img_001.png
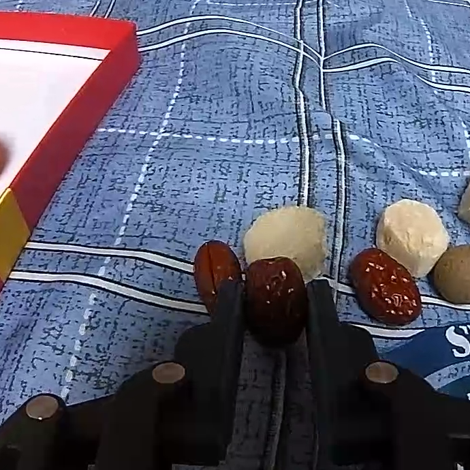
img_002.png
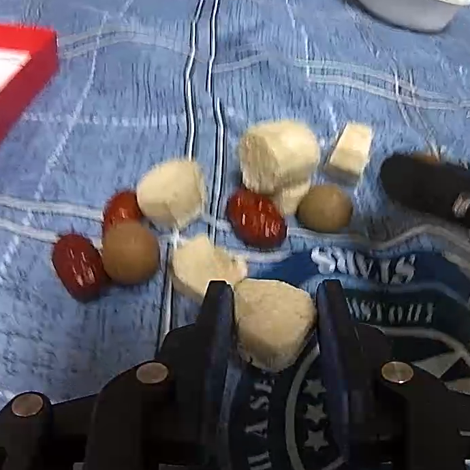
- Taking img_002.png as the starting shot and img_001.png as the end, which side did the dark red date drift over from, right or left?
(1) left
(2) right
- 1
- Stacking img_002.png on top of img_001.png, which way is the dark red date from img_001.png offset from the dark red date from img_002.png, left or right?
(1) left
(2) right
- 2
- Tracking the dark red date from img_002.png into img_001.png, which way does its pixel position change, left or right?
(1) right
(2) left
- 1
